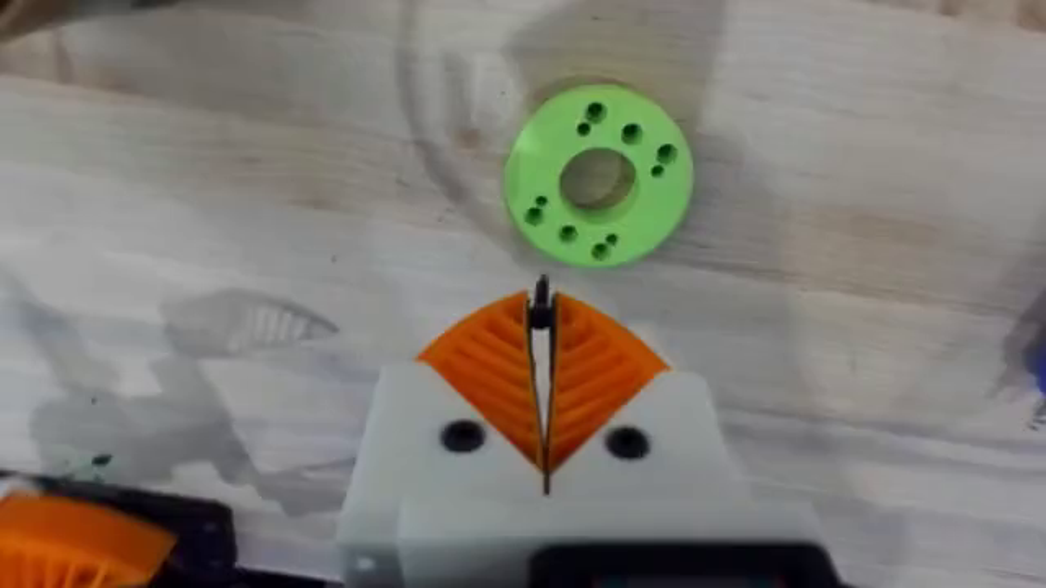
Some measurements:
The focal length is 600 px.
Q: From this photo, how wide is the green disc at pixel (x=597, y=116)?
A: 8.8 cm
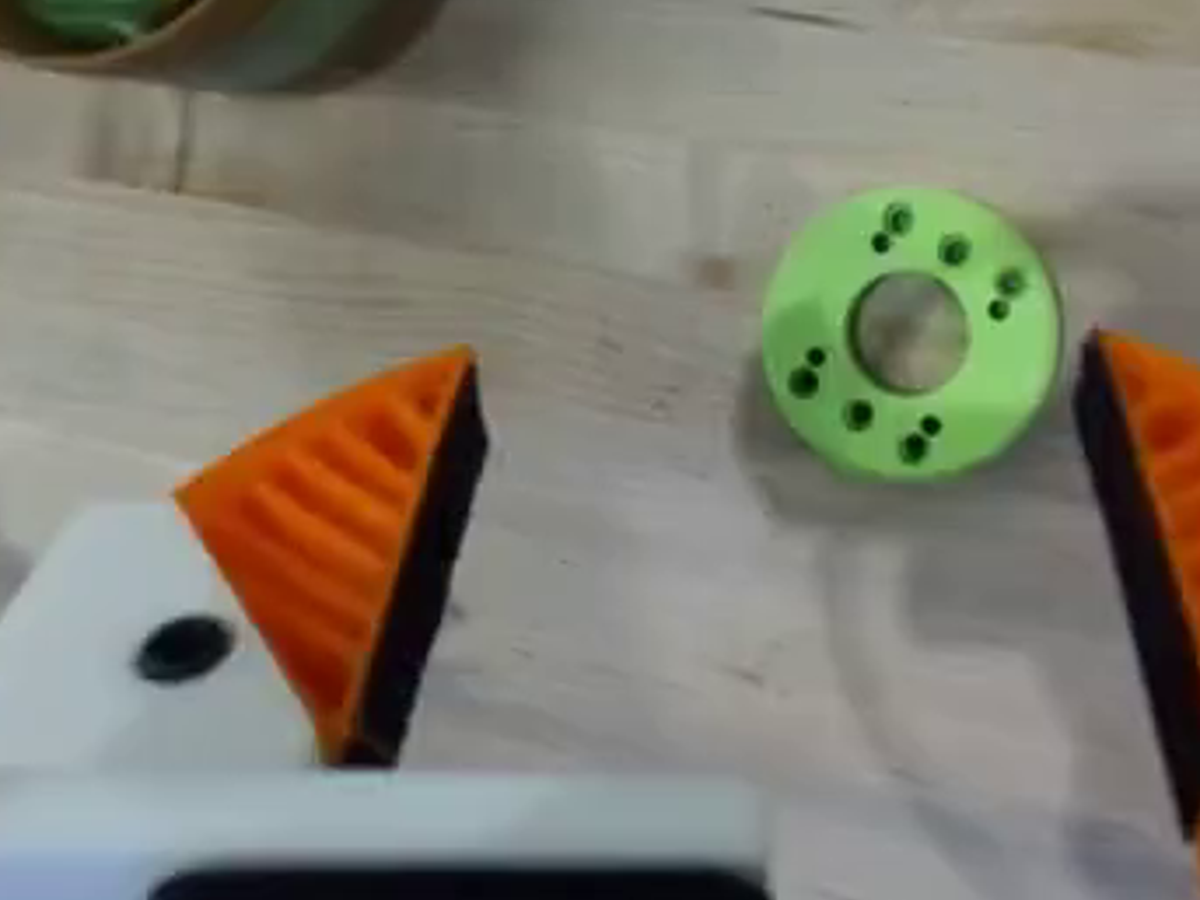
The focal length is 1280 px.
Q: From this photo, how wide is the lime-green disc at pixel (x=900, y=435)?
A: 8.8 cm
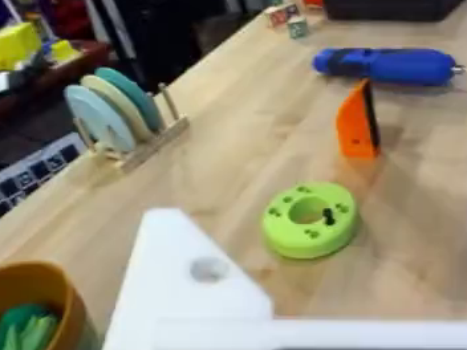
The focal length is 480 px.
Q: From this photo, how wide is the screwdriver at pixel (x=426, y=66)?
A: 4.3 cm
